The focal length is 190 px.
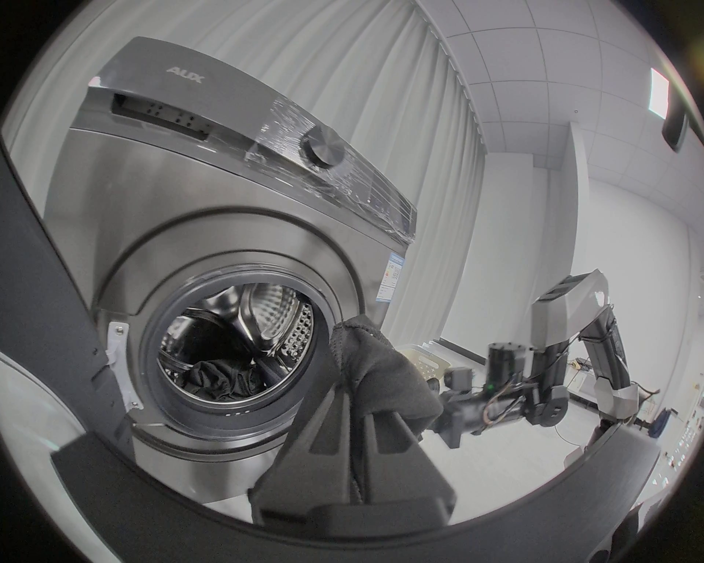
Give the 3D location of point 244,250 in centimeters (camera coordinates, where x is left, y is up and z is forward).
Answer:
(12.9, 3.7, 21.0)

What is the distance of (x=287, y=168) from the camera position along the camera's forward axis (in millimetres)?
197

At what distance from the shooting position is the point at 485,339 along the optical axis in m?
2.024

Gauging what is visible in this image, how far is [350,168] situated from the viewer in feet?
0.855

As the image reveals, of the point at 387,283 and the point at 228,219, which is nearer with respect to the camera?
the point at 228,219

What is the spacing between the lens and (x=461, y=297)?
7.525 ft

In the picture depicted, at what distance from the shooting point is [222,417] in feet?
0.882

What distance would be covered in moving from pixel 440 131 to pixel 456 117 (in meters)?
0.530

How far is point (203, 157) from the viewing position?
0.447ft

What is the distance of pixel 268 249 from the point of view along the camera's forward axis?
0.757ft

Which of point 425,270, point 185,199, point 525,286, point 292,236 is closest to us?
point 185,199

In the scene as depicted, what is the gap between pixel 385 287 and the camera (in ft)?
1.364

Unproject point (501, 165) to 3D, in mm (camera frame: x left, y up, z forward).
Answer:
(-2194, 1704, 2058)

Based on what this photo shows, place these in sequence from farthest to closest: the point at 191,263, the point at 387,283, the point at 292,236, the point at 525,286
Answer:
the point at 525,286, the point at 387,283, the point at 292,236, the point at 191,263

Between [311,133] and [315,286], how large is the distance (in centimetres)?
21.1

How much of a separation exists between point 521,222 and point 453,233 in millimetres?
1217

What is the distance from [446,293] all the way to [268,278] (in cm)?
218.3

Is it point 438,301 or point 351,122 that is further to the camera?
point 438,301

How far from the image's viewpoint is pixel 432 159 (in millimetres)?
1149

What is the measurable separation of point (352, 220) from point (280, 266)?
13.2 centimetres

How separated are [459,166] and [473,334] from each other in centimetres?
196.4

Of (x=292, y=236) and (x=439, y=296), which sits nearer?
(x=292, y=236)

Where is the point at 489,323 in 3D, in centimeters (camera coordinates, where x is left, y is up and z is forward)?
(-172.2, -52.3, 202.0)
